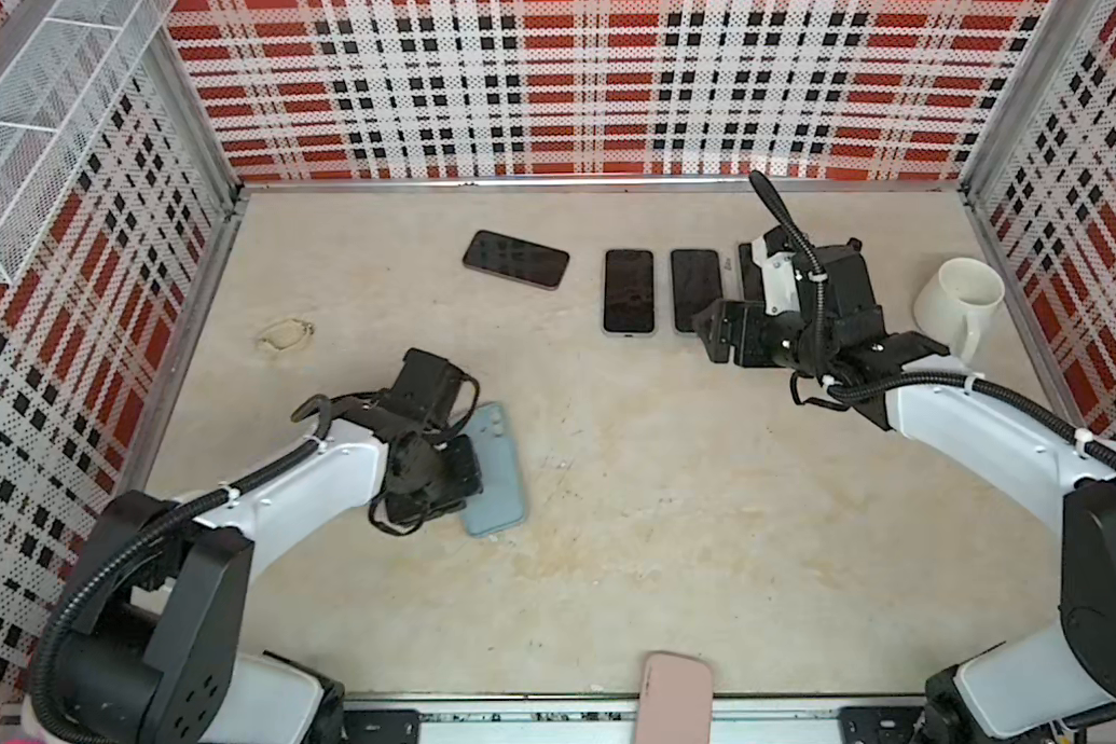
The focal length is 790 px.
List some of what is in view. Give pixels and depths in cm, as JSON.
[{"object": "white ceramic mug", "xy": [956, 306], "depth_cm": 99.1}, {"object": "pink phone case", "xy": [674, 711], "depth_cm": 75.9}, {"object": "small beige tape ring", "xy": [288, 333], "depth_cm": 105.6}, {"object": "white wire mesh basket", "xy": [12, 165], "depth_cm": 72.8}]
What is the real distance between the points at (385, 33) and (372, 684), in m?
0.789
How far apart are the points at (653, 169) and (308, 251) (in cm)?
54.8
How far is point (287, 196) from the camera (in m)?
1.253
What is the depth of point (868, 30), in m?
1.076
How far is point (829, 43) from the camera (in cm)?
109.6
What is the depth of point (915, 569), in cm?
86.3
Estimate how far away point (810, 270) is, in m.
0.707
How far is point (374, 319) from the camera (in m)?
1.093
